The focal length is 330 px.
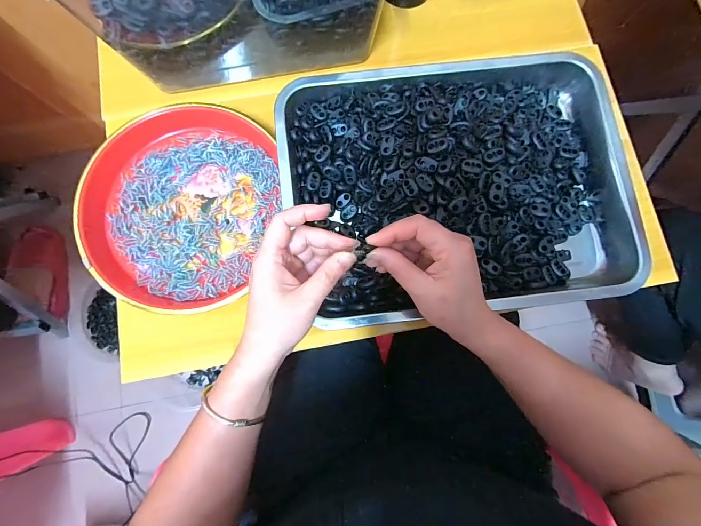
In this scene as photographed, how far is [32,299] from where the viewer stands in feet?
2.565

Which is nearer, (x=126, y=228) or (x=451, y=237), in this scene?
(x=451, y=237)

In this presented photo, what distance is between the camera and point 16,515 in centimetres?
77.5

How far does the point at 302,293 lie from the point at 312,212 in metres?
0.066

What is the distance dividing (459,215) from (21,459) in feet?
3.182

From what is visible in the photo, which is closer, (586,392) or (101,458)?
(586,392)

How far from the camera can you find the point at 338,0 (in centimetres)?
31.6

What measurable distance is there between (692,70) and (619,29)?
0.198 meters

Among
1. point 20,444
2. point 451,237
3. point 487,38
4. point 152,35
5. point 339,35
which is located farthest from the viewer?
point 20,444

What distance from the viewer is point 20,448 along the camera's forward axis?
707 millimetres

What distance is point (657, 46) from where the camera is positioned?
68.4 centimetres

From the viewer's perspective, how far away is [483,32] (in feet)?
1.649

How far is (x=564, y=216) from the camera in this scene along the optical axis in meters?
0.352

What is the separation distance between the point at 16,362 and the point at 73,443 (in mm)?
655

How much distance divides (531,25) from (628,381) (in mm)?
872

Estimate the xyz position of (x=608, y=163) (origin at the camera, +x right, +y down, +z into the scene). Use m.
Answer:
(0.278, -0.107, 0.353)

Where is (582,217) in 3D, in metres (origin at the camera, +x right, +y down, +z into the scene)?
(0.258, -0.050, 0.364)

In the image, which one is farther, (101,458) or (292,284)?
(101,458)

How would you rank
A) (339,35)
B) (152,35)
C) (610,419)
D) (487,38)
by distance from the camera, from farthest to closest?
(487,38)
(339,35)
(152,35)
(610,419)

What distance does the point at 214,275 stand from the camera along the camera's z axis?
346 mm

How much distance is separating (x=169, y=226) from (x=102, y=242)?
67mm

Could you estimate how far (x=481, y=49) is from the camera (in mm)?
518

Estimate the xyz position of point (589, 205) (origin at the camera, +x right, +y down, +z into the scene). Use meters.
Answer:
(0.265, -0.064, 0.363)
